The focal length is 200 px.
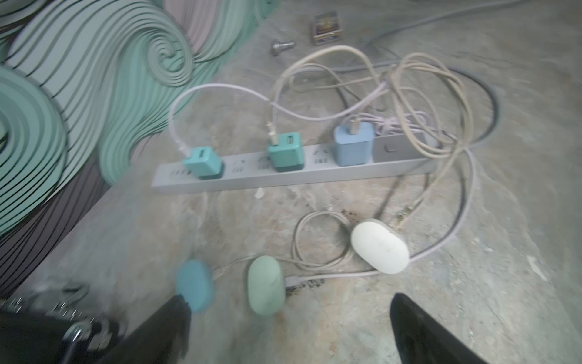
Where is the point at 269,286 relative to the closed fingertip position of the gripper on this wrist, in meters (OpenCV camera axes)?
(-0.021, 0.057, 0.137)

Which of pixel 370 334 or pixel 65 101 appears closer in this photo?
pixel 370 334

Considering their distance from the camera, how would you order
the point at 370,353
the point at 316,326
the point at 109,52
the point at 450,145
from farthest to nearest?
the point at 109,52 → the point at 450,145 → the point at 316,326 → the point at 370,353

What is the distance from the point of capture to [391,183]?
0.899 ft

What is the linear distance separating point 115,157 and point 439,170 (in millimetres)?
588

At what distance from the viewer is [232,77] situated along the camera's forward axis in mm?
501

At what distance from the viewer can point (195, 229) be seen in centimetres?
32.4

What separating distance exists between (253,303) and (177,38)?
531 millimetres

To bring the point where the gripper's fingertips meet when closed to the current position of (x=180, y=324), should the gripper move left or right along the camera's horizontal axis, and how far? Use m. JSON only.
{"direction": "left", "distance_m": 0.046}

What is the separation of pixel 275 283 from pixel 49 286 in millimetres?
393

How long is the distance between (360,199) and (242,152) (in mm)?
218

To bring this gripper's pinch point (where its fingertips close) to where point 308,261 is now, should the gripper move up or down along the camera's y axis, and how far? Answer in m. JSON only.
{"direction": "down", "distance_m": 0.039}

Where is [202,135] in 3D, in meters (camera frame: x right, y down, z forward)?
(-0.177, -0.098, 0.426)

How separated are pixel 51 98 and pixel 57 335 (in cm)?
33.9

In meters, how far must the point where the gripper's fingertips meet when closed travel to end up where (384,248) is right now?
0.161

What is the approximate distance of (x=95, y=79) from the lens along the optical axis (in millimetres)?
373

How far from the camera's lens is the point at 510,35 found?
33.3 cm

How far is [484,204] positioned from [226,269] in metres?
0.326

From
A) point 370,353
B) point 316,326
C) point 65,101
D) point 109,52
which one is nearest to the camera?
point 370,353

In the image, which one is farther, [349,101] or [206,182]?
[349,101]

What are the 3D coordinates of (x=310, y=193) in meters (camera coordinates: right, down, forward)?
(0.033, 0.012, 0.298)

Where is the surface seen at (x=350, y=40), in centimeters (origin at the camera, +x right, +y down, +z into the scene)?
(13.6, -29.1, 43.7)

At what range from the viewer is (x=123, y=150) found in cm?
44.2

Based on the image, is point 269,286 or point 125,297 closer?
point 269,286

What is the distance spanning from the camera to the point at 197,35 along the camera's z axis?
485 mm

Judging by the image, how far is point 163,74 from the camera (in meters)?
0.458

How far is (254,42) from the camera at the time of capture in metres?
0.552
